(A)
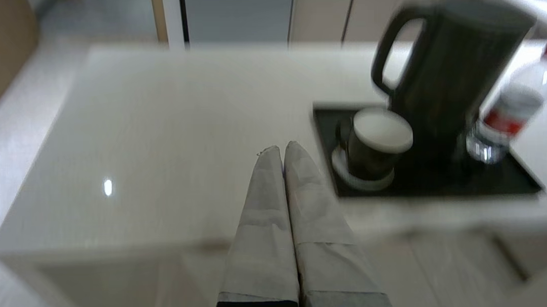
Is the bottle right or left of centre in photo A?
right
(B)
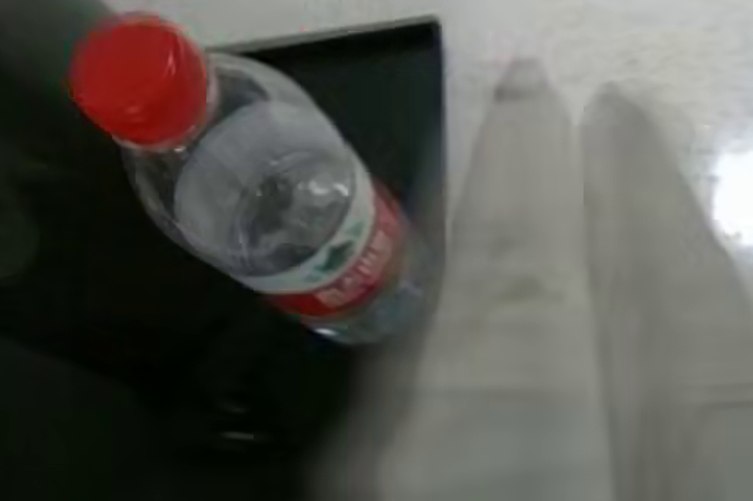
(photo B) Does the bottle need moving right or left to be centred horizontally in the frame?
right
